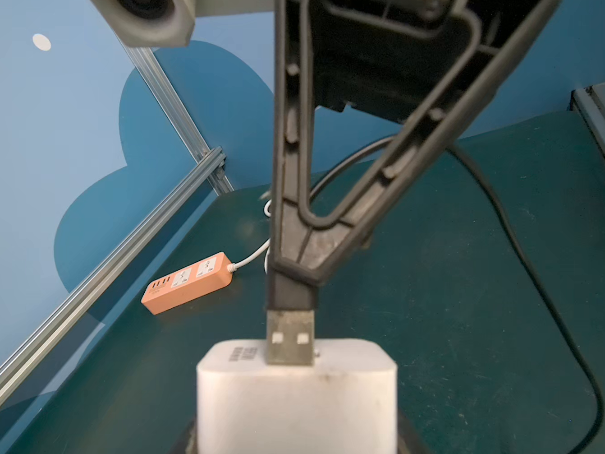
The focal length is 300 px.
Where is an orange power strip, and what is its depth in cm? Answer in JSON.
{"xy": [205, 276], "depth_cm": 45.4}
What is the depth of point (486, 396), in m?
0.228
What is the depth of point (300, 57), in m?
0.071
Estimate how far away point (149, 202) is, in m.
0.637
